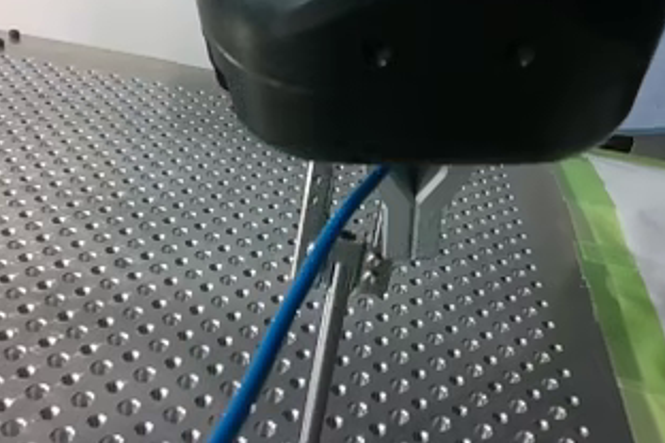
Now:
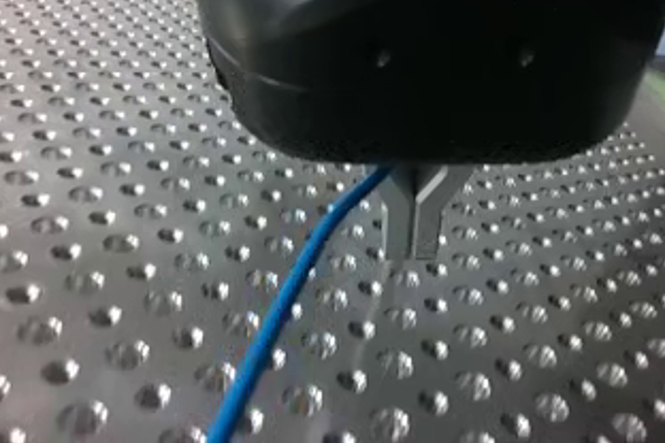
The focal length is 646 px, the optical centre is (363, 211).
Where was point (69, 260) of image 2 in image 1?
out of view
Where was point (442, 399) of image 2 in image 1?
out of view
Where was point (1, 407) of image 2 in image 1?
out of view
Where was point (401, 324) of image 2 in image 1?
out of view
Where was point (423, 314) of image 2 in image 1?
out of view
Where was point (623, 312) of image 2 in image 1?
out of view
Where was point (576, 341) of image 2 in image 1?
out of view
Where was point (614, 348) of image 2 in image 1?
out of view
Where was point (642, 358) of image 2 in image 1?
out of view
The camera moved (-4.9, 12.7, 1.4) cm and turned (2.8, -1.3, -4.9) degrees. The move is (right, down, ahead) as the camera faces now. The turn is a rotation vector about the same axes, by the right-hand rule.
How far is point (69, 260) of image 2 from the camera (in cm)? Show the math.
Same point in image 1: out of view, so can't triangulate
Depth by eye ≈ 16.8 cm
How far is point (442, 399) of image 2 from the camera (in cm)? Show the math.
Same point in image 1: out of view, so can't triangulate
Depth by eye ≈ 15.5 cm
